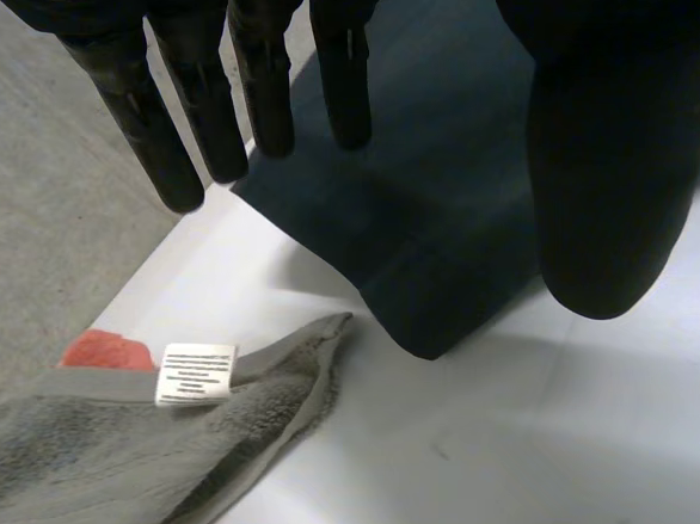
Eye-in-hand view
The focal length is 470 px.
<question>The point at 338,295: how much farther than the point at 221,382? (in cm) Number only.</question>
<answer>4.2</answer>
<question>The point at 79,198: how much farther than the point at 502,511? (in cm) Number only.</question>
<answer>41.3</answer>
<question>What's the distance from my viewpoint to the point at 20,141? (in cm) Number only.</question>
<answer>50.2</answer>
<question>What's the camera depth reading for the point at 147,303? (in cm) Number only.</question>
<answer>43.9</answer>
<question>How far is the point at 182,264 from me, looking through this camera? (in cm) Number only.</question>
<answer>44.9</answer>
